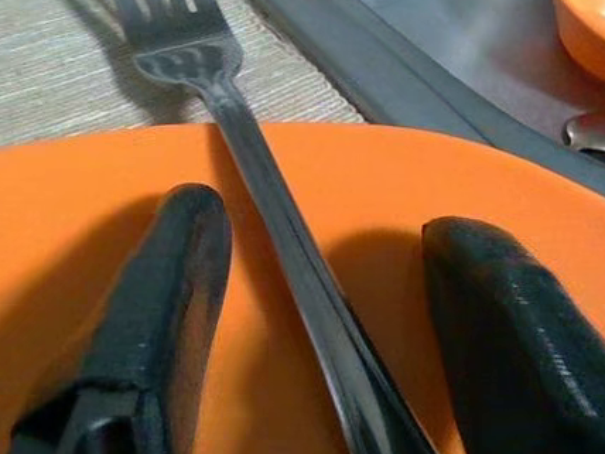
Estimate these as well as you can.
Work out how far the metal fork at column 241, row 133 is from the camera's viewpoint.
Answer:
Around 0.127 m
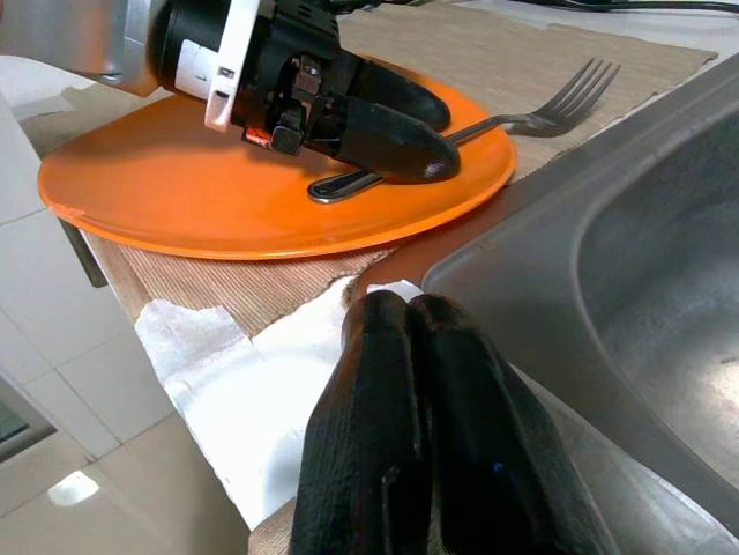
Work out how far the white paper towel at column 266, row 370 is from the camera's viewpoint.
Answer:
Around 0.157 m
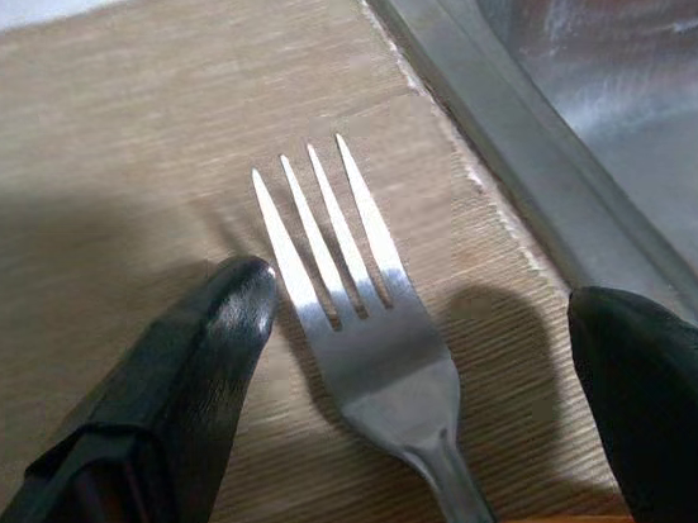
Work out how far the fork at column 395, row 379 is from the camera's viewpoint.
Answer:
Around 0.111 m
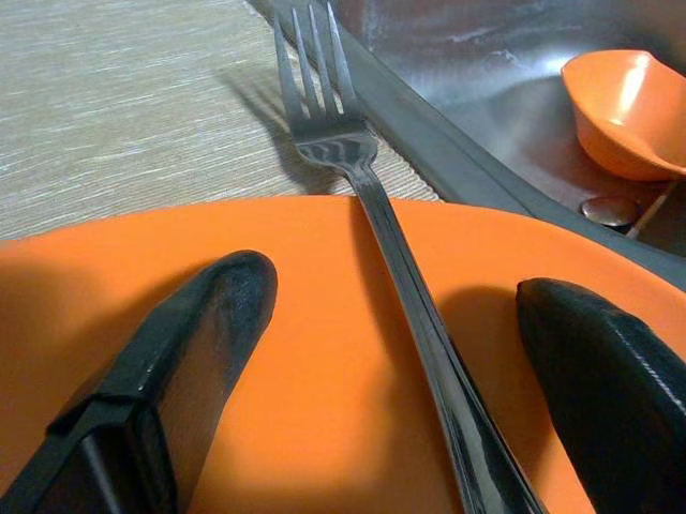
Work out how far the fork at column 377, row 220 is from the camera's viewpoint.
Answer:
Around 0.118 m
